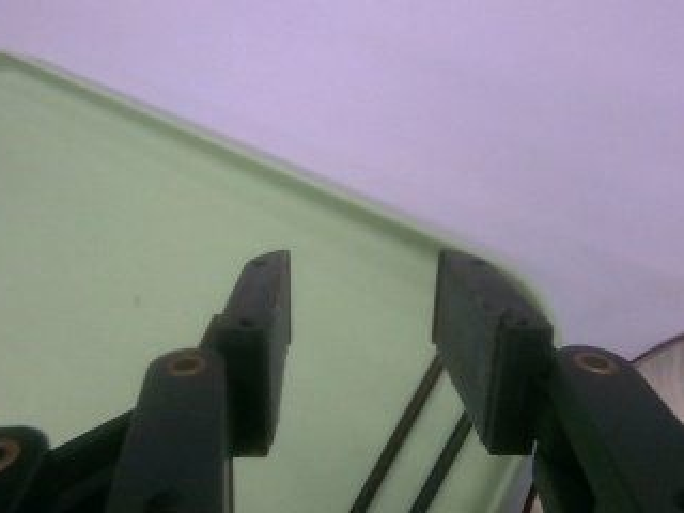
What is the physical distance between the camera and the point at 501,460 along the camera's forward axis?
0.153 metres

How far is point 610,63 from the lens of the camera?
0.209 m

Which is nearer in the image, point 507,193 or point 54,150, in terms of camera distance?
point 507,193

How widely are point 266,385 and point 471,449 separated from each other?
10.7 centimetres

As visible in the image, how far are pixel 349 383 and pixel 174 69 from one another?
0.199m

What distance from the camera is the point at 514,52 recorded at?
0.220 m

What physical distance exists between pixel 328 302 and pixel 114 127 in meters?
0.160

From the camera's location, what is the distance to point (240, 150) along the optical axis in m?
0.219

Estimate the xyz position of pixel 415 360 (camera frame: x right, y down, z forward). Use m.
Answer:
(0.027, 0.039, 0.174)

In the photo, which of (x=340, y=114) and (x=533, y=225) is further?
(x=340, y=114)

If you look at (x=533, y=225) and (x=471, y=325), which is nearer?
(x=471, y=325)

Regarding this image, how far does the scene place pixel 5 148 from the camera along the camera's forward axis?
259mm

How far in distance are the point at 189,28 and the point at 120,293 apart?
16.2 centimetres

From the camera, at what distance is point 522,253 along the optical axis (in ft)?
0.602

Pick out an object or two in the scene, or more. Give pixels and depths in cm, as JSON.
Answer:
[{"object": "chopsticks", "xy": [402, 430], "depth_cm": 16.5}]

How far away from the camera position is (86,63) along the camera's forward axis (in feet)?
0.891

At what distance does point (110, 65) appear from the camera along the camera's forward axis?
0.878ft

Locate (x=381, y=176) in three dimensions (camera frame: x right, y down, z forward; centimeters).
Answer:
(1.7, -3.6, 20.8)
